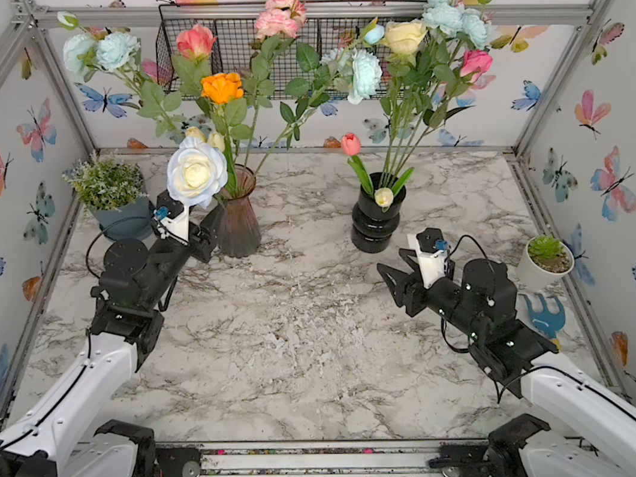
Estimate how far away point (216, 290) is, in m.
0.97
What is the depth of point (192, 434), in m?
0.79
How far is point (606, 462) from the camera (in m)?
0.56
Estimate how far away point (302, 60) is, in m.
0.72
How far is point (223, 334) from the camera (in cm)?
91.2
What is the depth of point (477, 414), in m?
0.81
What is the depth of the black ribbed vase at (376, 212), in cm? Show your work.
Edges: (354, 205), (397, 219)
Physical size: about 9.5 cm
Apparent size = sqrt((397 - 354)^2 + (219 - 205)^2) = 45 px
Focal length: about 450 px
Distance from the camera = focal length * physical size / apparent size = 450 * 9.5 / 45 = 95.0 cm
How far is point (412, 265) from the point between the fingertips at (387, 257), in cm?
4.4
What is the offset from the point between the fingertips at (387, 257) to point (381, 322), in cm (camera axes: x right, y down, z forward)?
1.5, 14.9, 12.0
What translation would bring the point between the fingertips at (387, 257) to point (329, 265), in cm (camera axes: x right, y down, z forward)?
-8.3, 4.5, 20.1
